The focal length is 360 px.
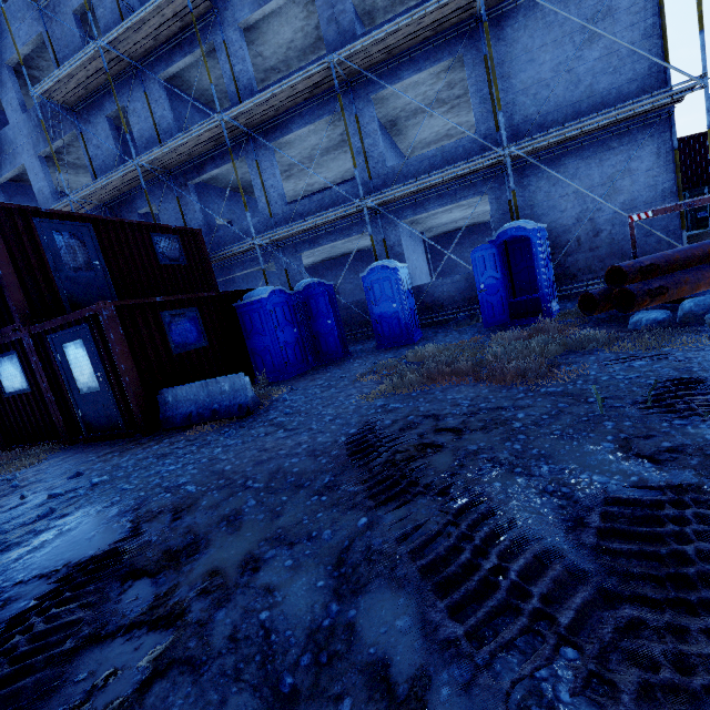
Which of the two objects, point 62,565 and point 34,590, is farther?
point 62,565

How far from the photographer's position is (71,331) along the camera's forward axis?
6.89 metres

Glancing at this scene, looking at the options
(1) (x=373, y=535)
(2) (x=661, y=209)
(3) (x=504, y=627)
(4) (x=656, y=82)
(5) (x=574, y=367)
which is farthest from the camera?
(4) (x=656, y=82)

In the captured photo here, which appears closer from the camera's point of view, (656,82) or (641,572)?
(641,572)

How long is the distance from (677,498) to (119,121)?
22.8 metres

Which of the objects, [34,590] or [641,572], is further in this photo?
[34,590]

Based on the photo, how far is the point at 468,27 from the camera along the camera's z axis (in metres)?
10.0

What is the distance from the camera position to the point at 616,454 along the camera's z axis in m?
2.68

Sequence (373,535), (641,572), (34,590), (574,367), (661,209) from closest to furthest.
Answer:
1. (641,572)
2. (373,535)
3. (34,590)
4. (574,367)
5. (661,209)

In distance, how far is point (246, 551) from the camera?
2758mm

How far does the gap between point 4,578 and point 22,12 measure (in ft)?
77.2

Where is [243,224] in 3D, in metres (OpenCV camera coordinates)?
(-4.41, -5.16, 14.05)

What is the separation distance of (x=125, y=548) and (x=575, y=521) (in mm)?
3493

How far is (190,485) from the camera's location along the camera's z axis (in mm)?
4012

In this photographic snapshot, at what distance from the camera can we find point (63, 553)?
3.22 metres

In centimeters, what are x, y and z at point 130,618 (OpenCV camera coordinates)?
(-151, 177, 239)

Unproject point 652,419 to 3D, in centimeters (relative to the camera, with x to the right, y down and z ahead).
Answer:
(252, 55, 301)

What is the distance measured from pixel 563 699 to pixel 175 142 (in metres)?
15.6

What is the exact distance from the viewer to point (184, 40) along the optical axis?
1313 centimetres

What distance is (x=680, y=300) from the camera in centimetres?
668

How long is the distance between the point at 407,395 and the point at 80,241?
29.0 feet

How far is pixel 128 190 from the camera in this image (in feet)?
50.0

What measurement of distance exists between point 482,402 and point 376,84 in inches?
457
